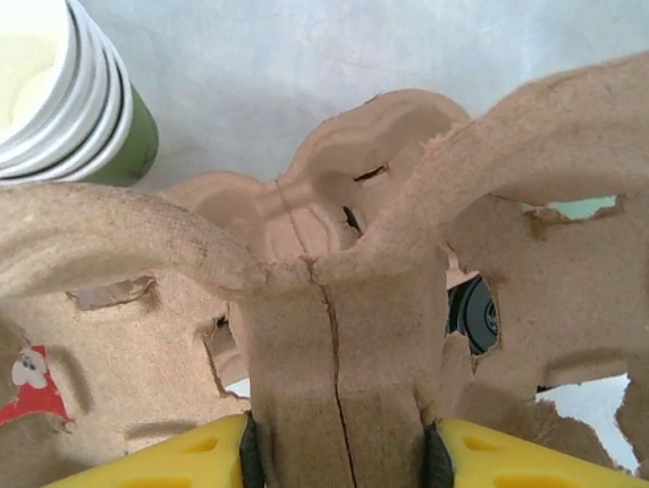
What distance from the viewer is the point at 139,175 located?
323 millimetres

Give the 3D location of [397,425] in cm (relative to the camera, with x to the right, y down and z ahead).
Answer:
(1.1, 2.8, 8.0)

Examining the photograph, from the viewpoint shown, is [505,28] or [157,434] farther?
[505,28]

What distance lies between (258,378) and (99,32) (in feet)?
0.64

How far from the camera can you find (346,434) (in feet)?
0.26

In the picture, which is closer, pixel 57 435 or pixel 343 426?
pixel 343 426

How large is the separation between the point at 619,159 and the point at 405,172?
0.773 feet

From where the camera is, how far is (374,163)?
29.8 centimetres

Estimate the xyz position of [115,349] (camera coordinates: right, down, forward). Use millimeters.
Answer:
(-48, 24, 120)

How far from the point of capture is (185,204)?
266mm

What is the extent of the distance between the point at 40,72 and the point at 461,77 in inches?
10.73

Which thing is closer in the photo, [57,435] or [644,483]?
[644,483]

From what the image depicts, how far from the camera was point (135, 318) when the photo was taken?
0.11m

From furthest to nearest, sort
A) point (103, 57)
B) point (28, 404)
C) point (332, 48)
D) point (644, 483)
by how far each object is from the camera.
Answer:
point (332, 48), point (103, 57), point (28, 404), point (644, 483)

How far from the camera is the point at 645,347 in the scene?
111 mm

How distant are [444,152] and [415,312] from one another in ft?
0.09

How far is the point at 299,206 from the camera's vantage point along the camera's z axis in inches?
10.53

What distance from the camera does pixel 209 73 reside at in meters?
0.35

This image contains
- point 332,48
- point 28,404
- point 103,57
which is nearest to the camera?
point 28,404

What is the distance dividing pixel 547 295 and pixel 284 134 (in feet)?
0.89

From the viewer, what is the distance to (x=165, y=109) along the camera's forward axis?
352 millimetres

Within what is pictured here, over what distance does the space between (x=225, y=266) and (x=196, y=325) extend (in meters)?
0.04

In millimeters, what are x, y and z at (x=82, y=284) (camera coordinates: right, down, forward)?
(-41, 7, 88)
